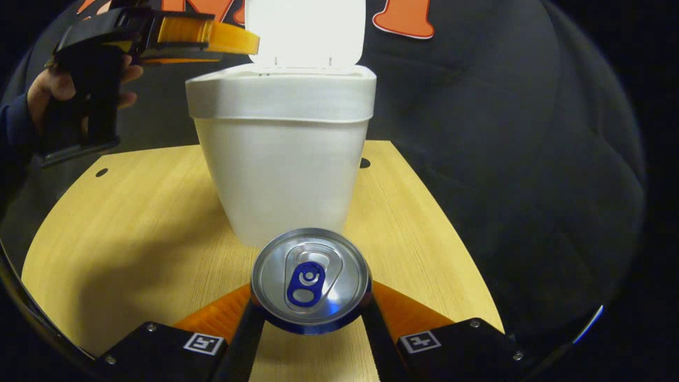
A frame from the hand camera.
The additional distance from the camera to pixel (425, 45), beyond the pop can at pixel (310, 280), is 30 cm.
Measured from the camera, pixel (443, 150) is 61 cm away.
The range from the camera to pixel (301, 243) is 12 cm.
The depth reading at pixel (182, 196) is 38 cm.
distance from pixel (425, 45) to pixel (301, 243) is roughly 56 cm
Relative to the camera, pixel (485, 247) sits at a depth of 65 cm.
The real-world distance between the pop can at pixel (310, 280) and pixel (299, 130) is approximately 14 cm.
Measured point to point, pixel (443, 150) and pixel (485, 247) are 42 cm apart.
